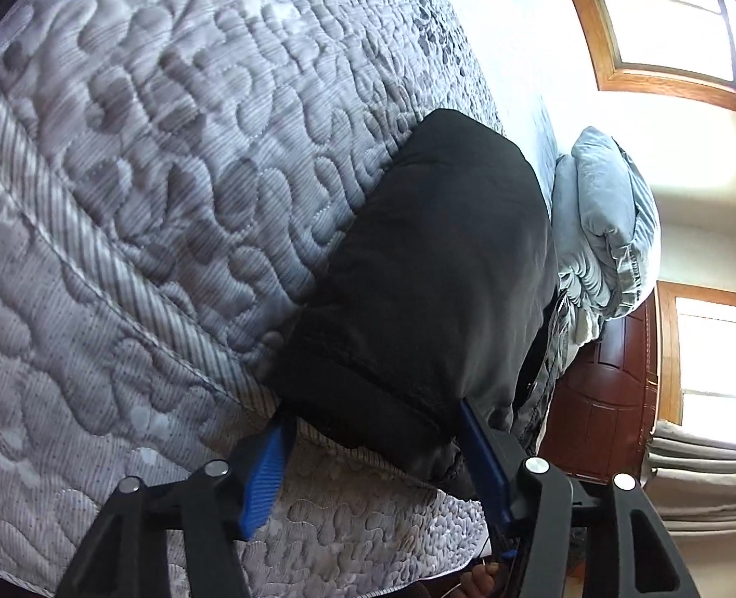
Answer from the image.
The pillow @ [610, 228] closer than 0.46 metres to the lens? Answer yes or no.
no

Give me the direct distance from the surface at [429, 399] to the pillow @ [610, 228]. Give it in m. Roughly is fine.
1.09 metres

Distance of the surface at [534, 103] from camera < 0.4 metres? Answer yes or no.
no

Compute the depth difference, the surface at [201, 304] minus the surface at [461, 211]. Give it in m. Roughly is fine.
-0.05 metres

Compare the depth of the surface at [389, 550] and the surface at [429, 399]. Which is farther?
the surface at [389, 550]

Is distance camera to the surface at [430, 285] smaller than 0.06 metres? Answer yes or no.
no

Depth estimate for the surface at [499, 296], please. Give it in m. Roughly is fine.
0.15 metres

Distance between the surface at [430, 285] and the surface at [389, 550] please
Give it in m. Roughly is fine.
0.28 metres

